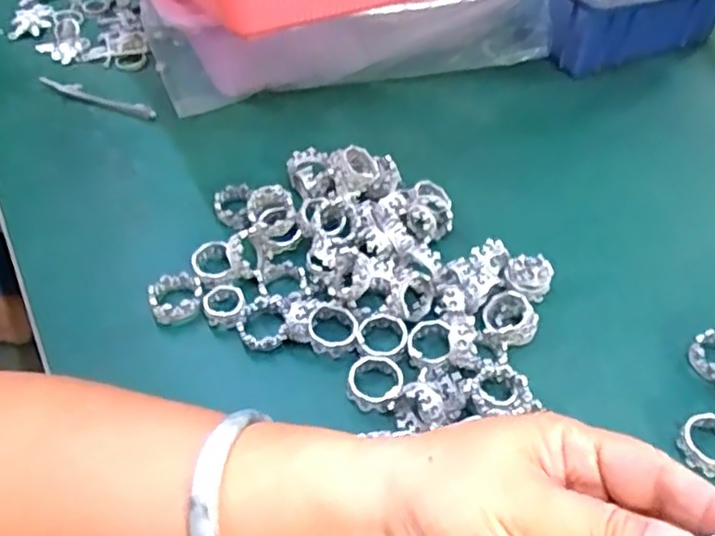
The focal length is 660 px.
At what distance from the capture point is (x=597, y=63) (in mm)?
531

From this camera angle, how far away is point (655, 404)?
348 millimetres

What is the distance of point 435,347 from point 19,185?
282 millimetres

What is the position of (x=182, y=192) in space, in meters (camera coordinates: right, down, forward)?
(-0.111, -0.048, 0.428)

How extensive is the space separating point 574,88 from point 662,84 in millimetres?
74

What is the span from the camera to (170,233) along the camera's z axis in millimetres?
397

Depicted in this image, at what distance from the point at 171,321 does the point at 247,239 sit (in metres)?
0.063

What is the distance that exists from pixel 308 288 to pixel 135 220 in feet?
0.395

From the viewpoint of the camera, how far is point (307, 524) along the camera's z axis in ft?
0.759

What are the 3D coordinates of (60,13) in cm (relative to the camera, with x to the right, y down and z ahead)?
(-25.3, -21.8, 57.2)

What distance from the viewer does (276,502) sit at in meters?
0.233

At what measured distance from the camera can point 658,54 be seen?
1.793 feet

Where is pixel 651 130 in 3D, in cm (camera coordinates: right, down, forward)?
(22.3, -10.4, 48.9)

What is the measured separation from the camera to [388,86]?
1.709 ft

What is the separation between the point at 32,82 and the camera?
1.616 ft

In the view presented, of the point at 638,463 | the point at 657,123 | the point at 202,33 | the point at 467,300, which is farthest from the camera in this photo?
the point at 657,123

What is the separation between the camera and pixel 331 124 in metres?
0.490

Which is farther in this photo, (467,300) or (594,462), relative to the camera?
(467,300)

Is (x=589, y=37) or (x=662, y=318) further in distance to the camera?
(x=589, y=37)

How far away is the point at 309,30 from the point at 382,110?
0.265ft

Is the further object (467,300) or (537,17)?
(537,17)

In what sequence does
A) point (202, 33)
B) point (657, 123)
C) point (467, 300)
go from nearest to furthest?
point (467, 300), point (202, 33), point (657, 123)

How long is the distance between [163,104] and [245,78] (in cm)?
6.4
